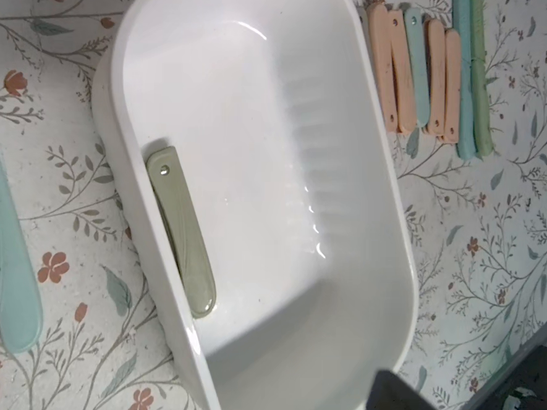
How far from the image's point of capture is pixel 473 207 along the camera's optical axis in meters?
0.48

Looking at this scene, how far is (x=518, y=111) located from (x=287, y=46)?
1.171 ft

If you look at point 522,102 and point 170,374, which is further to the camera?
point 522,102

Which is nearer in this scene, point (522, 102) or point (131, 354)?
point (131, 354)

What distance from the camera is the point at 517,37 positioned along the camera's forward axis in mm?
529

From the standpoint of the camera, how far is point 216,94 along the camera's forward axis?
0.26 meters

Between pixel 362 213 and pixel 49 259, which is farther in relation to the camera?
pixel 362 213

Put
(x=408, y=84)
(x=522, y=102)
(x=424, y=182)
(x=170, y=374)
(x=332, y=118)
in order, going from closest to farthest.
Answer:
(x=170, y=374), (x=332, y=118), (x=408, y=84), (x=424, y=182), (x=522, y=102)

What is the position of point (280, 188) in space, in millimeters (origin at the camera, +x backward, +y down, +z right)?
(-305, -12, 2)

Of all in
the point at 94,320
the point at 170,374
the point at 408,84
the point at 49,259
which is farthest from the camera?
the point at 408,84

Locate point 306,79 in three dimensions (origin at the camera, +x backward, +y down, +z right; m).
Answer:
(-0.287, -0.079, 0.020)

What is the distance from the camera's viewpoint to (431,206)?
43.6 centimetres

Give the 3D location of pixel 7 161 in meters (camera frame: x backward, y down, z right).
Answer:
(-0.183, -0.019, -0.133)

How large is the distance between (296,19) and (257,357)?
20.9 cm

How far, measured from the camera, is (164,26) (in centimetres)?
22.7

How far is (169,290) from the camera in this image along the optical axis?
185mm

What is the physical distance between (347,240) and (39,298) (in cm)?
20.9

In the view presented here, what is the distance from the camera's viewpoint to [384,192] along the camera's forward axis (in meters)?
0.29

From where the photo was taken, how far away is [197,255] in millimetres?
250

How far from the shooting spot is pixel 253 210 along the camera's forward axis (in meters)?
0.29

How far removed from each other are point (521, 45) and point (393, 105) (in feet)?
0.83

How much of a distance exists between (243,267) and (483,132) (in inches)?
12.07

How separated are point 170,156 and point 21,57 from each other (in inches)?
3.78
